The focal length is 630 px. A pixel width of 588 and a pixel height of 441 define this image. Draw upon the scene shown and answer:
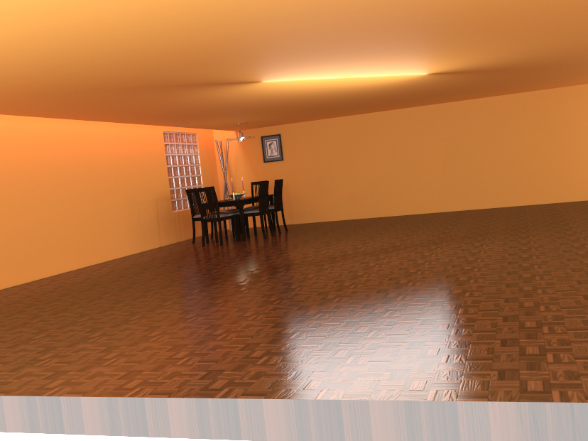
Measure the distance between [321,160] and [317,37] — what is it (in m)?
6.52

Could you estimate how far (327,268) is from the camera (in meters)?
5.52

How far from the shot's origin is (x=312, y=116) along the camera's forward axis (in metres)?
9.69

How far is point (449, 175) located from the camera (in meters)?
9.89

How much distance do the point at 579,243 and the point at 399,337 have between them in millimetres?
3007

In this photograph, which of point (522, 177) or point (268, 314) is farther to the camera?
point (522, 177)

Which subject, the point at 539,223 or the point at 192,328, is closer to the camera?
the point at 192,328

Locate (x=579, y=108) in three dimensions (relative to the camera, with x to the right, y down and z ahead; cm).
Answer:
(423, -166, 915)

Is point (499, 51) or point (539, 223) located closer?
point (499, 51)

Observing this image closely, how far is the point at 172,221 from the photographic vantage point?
9.72 metres

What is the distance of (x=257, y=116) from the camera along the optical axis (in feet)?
28.9

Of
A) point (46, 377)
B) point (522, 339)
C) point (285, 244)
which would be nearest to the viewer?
point (522, 339)

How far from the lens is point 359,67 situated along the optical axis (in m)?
5.49

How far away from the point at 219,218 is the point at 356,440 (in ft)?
21.0

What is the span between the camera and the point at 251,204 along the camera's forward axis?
11089 millimetres

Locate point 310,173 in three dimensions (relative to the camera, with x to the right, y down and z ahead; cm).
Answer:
(28, -80, 1066)

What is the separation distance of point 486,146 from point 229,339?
24.0 ft

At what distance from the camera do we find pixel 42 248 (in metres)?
7.10

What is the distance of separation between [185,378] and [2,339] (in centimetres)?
188

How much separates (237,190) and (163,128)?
2000mm

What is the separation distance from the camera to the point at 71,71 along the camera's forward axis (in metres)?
4.38

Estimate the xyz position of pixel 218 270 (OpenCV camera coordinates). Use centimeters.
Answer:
(-73, 49, 611)

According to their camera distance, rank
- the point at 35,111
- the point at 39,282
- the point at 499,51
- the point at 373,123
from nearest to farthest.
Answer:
the point at 499,51
the point at 35,111
the point at 39,282
the point at 373,123
